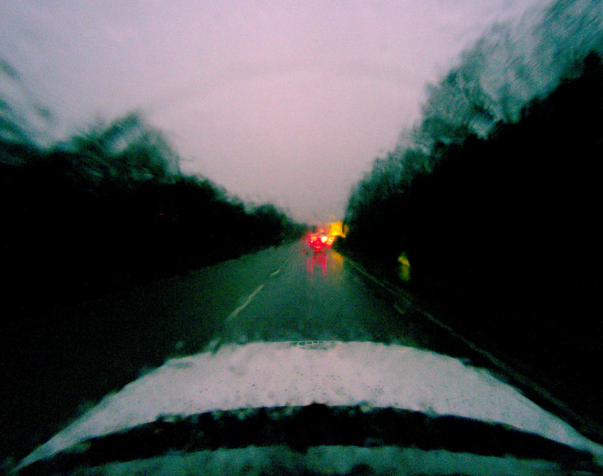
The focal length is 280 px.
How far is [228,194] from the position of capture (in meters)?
36.1

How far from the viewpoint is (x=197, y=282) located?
381 inches

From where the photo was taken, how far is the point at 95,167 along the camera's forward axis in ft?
53.5

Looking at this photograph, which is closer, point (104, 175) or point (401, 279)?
point (401, 279)

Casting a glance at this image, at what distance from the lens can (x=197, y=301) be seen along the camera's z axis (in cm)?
680

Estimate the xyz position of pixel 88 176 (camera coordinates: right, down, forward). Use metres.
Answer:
(-11.30, -3.21, 15.30)

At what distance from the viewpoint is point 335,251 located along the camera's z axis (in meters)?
57.5

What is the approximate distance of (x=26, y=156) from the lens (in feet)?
38.1

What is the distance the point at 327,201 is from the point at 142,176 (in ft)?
134

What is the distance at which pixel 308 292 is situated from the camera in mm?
7661

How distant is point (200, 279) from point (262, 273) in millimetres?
2402

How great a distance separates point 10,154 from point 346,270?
51461mm

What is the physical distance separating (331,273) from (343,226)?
9791 mm

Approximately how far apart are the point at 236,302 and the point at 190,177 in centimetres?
2289

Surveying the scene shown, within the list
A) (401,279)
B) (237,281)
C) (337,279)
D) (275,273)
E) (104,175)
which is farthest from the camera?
(337,279)

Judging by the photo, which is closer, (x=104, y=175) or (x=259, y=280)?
(x=259, y=280)

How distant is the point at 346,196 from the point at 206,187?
32876mm

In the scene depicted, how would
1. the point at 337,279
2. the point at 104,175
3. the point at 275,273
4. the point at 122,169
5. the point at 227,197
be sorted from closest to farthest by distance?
the point at 275,273 → the point at 104,175 → the point at 122,169 → the point at 227,197 → the point at 337,279

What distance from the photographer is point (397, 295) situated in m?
7.20

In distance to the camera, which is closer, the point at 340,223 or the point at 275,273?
the point at 275,273

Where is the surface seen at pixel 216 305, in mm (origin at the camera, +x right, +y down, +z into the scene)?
(-1878, 1479, 6374)

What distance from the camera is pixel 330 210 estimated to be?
5746cm

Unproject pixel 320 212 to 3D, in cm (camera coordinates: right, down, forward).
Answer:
(392, -507, 5780)
